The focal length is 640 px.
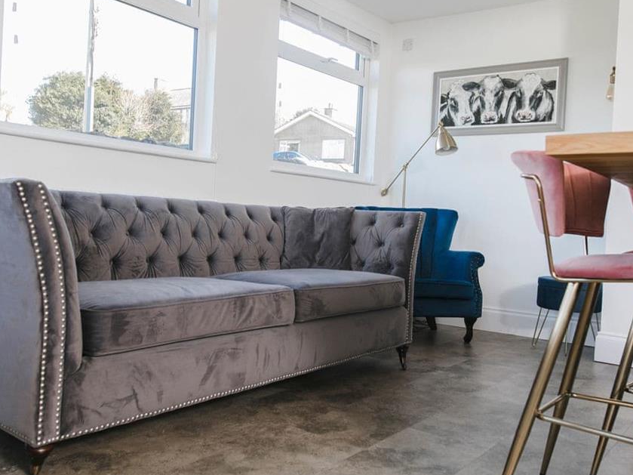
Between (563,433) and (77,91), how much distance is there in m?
2.59

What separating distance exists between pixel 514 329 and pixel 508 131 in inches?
56.9

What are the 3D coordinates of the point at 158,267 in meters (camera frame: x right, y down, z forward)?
(-0.68, 0.13, 2.77)

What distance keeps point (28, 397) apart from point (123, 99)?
2005 millimetres

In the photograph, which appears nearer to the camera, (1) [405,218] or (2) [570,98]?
(1) [405,218]

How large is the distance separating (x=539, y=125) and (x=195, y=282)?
3109 mm

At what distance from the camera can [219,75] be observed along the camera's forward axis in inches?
147

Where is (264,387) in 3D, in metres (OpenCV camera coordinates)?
(-0.23, 0.66, 2.81)

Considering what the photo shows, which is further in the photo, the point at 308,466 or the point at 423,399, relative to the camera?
the point at 423,399

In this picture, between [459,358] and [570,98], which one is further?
[570,98]

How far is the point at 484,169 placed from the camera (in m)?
4.80

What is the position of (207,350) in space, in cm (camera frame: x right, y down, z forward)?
(-37, 38, 217)

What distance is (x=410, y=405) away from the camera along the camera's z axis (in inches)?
100

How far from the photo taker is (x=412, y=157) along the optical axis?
5.02 meters

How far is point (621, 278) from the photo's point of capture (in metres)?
1.36

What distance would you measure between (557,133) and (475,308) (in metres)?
1.50

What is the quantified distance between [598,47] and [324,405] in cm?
323

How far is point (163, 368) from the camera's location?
6.64 ft

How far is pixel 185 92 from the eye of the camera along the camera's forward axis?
3.70m

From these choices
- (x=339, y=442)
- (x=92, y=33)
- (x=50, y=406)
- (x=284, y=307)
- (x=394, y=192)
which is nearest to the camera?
(x=50, y=406)

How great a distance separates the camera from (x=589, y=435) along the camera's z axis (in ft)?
7.37

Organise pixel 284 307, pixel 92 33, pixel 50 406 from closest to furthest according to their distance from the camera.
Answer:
pixel 50 406 < pixel 284 307 < pixel 92 33

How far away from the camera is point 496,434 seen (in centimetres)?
222
